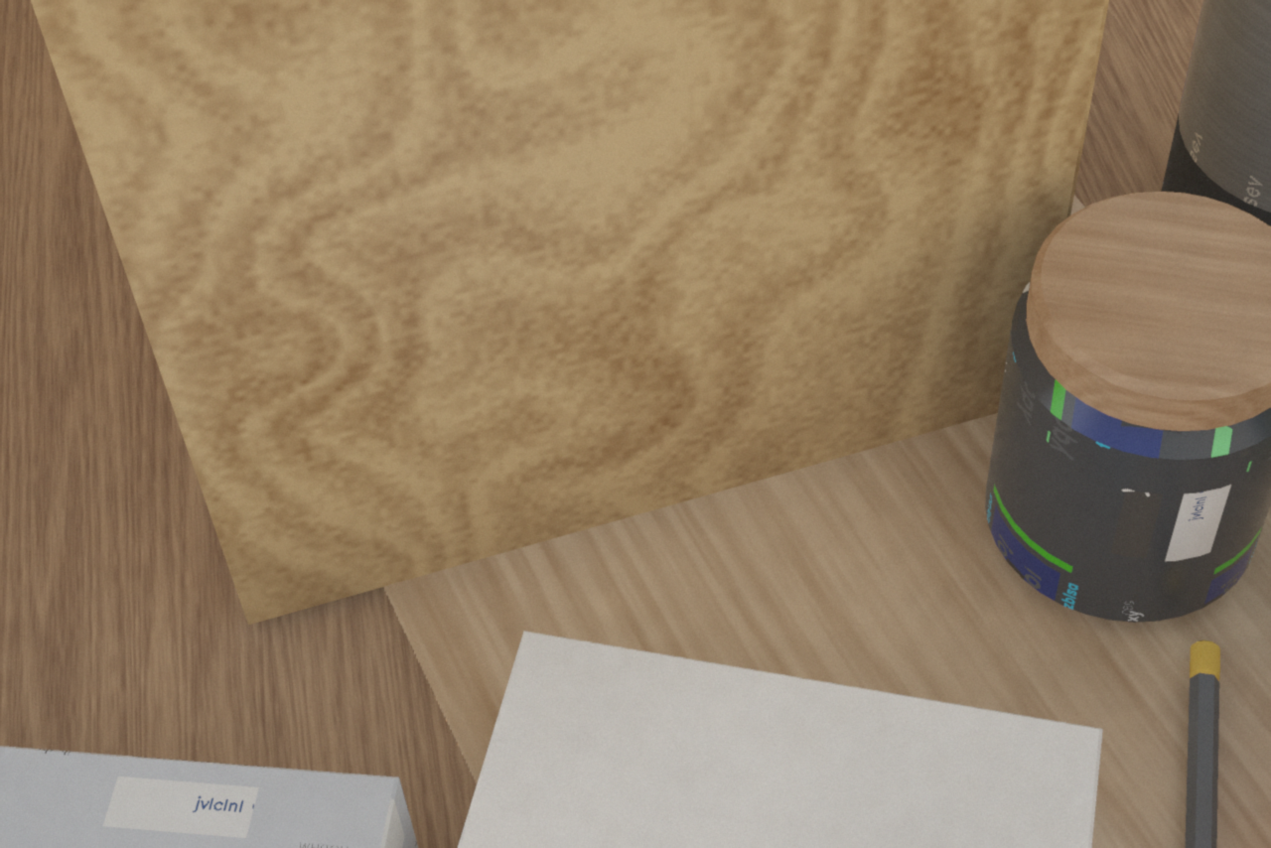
**Camera distance of the jar near column 1137, row 408, in cm? No need to be exact.**
46 cm

**I need to know which of pixel column 731, row 617 and pixel column 646, row 99 is farther from the camera.**
pixel column 731, row 617

**Find the distance between pixel column 1203, row 181 and the camera. (Unit: cm) No need to be exact.**
57 cm

